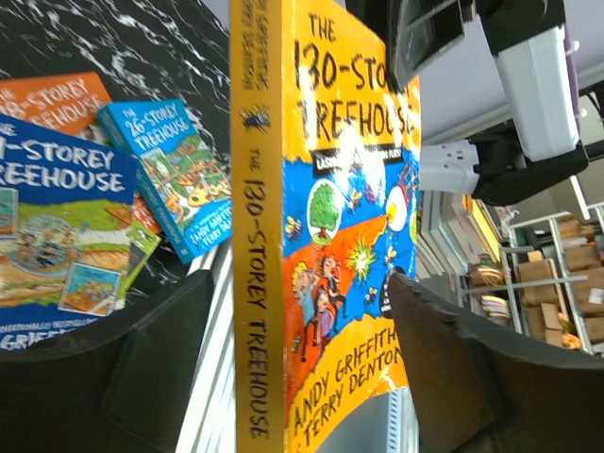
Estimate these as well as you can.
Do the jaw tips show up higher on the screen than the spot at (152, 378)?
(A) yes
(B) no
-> A
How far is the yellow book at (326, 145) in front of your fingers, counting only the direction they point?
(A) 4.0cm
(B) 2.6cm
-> A
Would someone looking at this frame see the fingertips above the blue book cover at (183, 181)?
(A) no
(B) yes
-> A
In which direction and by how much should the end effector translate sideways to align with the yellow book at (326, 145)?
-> Right by 1.1cm
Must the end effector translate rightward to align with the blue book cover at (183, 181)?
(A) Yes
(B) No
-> B
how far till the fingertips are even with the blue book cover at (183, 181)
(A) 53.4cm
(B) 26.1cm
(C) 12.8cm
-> B
